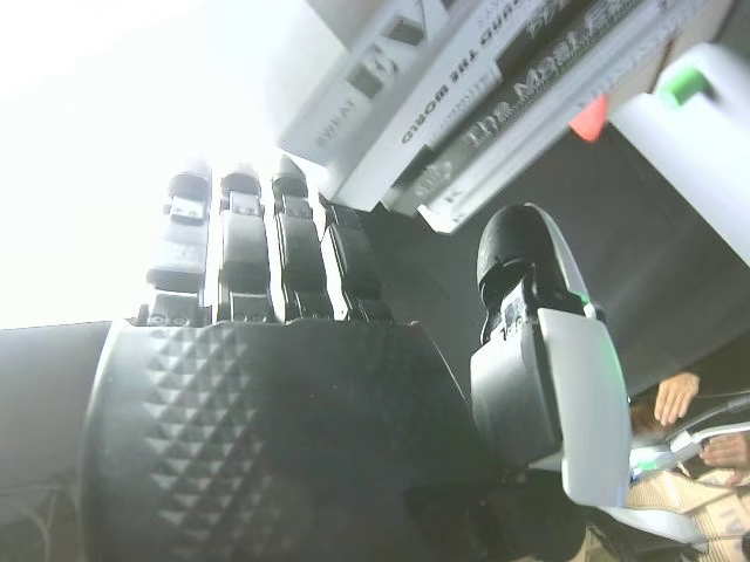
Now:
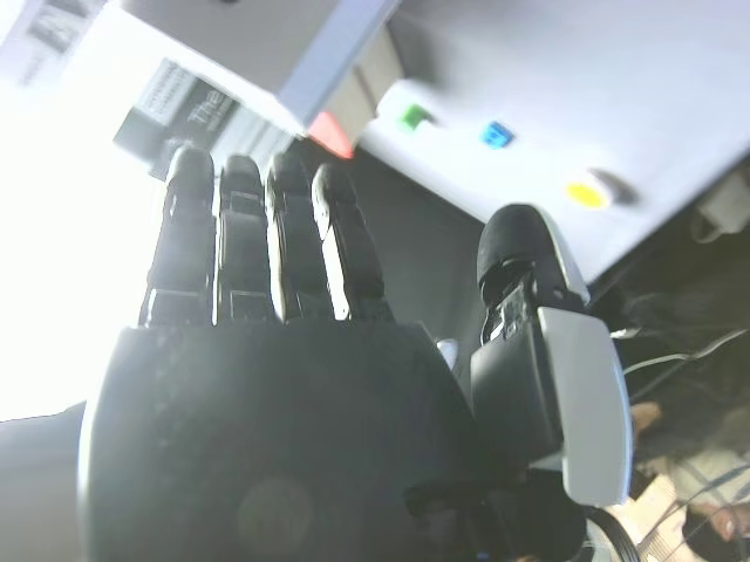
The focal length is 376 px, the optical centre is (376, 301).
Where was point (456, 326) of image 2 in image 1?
[595, 296]
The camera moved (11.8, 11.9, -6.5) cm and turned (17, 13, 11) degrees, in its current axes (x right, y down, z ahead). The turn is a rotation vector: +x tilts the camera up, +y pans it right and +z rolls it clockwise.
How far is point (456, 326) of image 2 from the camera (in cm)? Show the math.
Same point in image 1: (595, 296)
Lens distortion: small
With the camera's turn undone = (595, 296) rotated by (-17, -13, -11) degrees = (502, 373)
Shift in y = 373 - 326 = 47 px
Pixels from centre = 373 - 301 = 72 px
Depth = (focal length * move down - pixels from centre * move ahead) / shift = (376 * 11.9 - 72 * (-6.5)) / 47 = (4474.4 - (-468)) / 47 = 4942.4 / 47 = 105.2 cm
